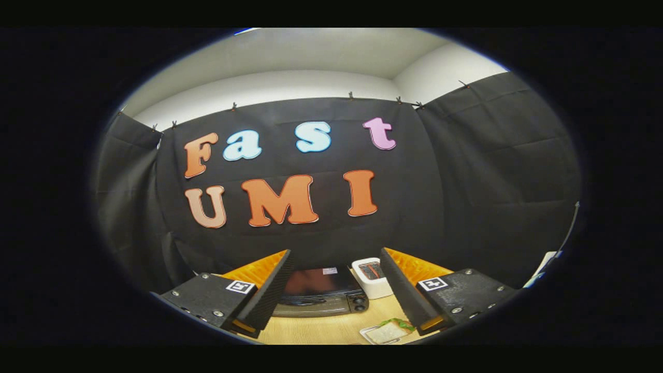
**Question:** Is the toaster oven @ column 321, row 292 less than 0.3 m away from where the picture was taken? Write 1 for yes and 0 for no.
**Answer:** 0

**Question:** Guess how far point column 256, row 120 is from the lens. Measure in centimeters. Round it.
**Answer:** 78

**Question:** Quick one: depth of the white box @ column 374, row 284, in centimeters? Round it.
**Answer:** 47

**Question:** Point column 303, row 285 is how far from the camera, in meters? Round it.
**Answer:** 0.47

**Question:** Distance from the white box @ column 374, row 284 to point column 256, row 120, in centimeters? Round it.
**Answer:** 103

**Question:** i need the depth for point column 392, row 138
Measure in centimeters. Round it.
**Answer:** 92

